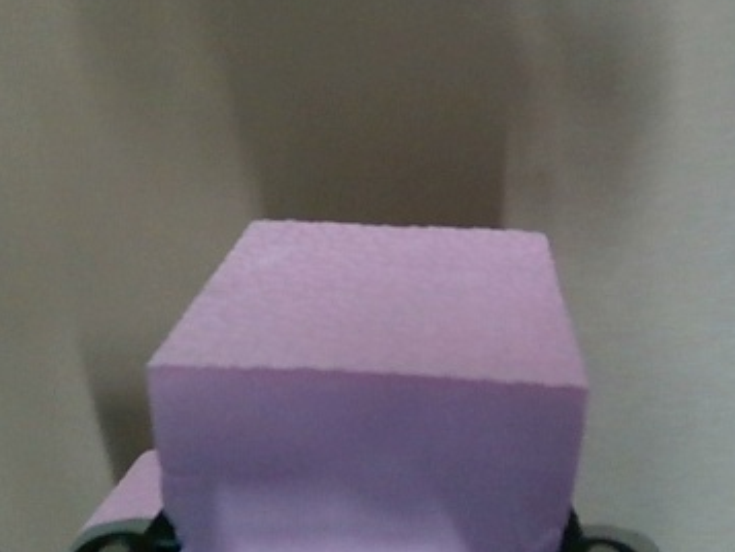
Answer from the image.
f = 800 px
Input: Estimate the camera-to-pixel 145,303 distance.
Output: 24.3 cm
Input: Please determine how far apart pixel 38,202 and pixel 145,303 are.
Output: 4.3 cm
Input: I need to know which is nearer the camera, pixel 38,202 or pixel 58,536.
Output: pixel 38,202
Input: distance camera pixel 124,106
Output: 22.0 cm
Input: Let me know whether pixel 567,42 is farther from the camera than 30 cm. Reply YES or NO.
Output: NO
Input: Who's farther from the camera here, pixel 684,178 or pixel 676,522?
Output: pixel 676,522
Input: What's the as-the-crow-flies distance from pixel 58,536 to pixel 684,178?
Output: 24.0 cm
